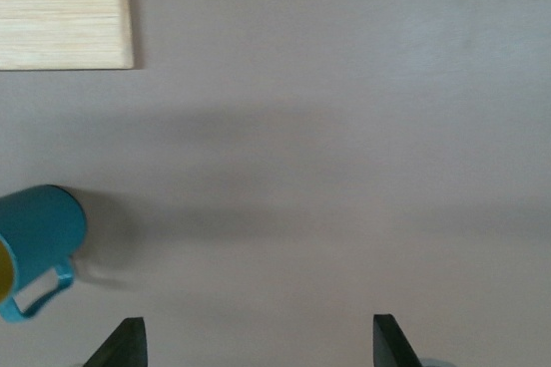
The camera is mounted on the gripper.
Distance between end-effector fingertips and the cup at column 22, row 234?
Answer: ~23.5 centimeters
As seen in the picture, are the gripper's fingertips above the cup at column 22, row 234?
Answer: no
